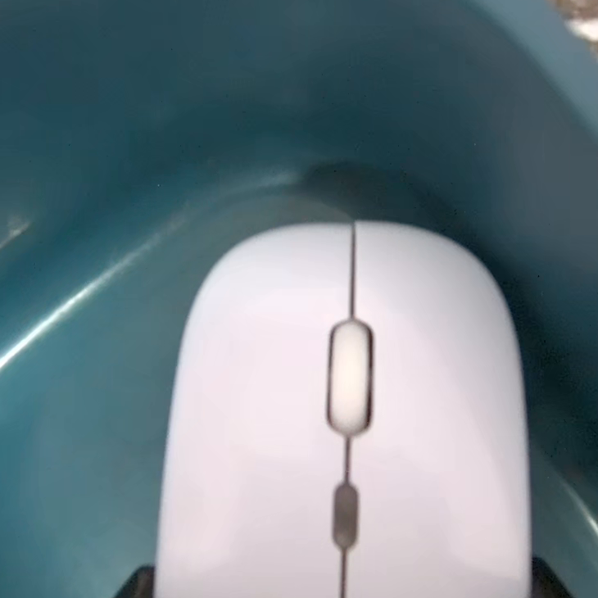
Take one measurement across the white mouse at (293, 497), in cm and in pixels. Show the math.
Actual size ≈ 5.4 cm
Edge pixels: (162, 497), (528, 497)
Apparent size = 528 − 162 = 366 px
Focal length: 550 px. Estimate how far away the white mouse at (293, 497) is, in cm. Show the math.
Depth = focal length × actual size / apparent size = 550 × 5.4 / 366 = 8.1 cm
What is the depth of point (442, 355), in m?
0.086
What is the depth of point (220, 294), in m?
0.092
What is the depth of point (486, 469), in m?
0.082
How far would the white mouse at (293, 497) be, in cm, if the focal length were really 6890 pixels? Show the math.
Depth = focal length × actual size / apparent size = 6890 × 5.4 / 366 = 101.7 cm
